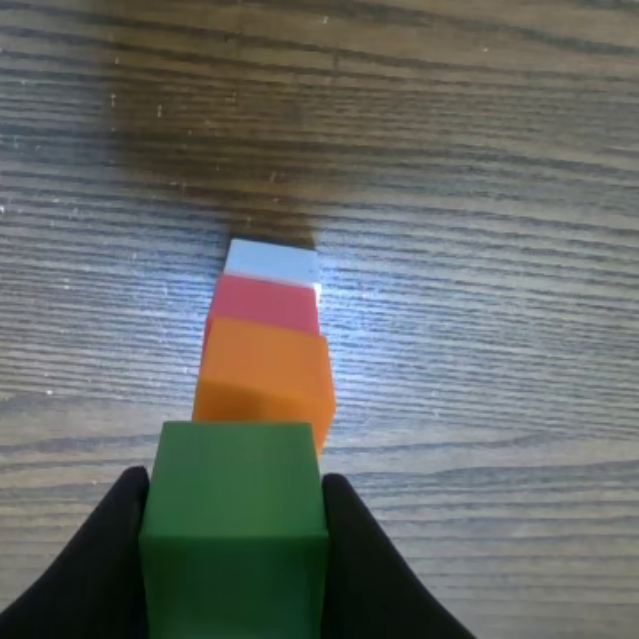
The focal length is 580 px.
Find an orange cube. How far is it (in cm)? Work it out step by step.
Pixel: (267, 377)
Endpoints: (203, 363), (334, 396)
Size in pixels = √((334 - 203)² + (396 - 363)²) = 135 px
True size ≈ 2.6 cm
Distance from the camera = focal length · true size / size in pixels = 580 · 2.6 / 135 = 11.2 cm
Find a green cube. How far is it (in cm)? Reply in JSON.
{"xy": [233, 515], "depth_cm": 8.1}
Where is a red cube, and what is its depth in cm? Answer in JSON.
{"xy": [267, 307], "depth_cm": 13.4}
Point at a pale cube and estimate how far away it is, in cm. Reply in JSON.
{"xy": [274, 265], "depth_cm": 16.1}
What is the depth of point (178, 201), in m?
0.17
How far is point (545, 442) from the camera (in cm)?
19.9
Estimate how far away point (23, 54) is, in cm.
15.5
